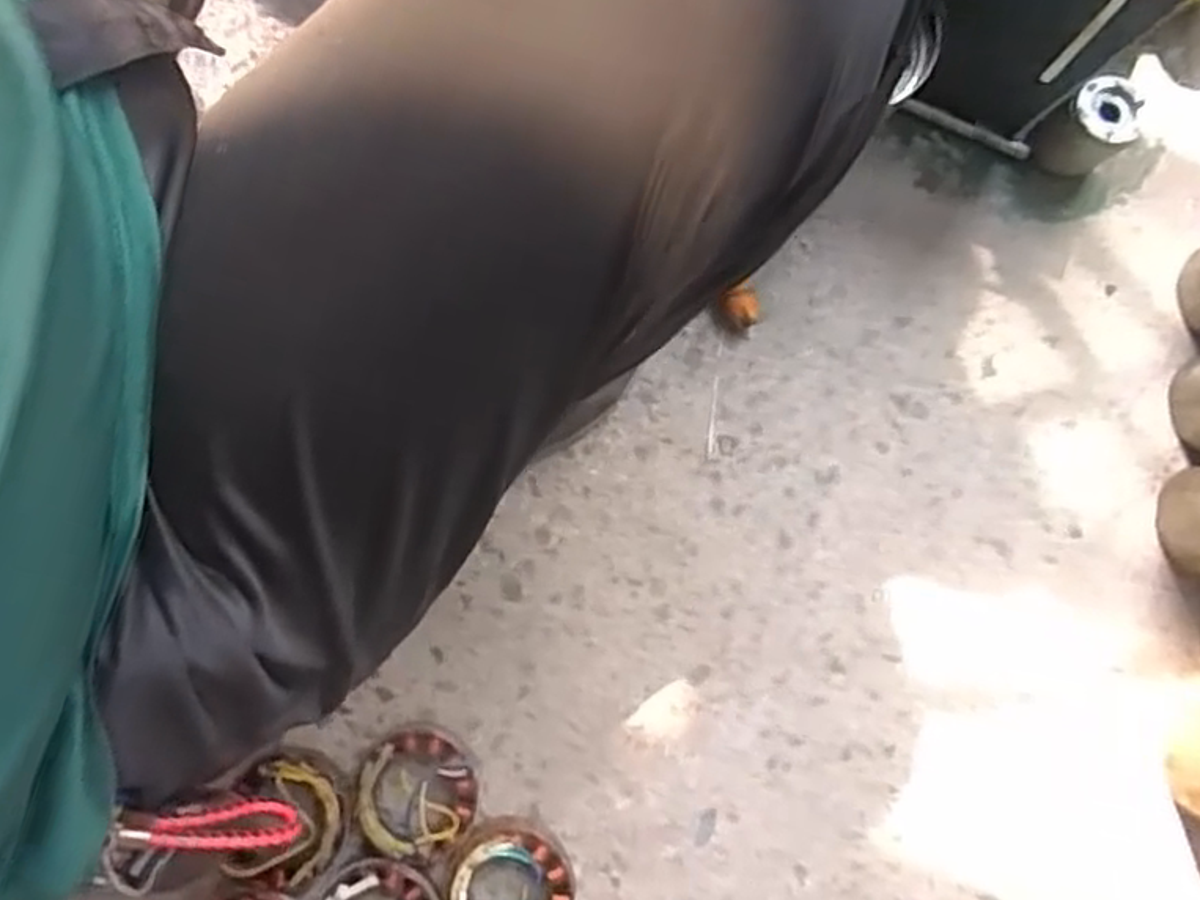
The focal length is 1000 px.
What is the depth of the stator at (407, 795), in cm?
68.9
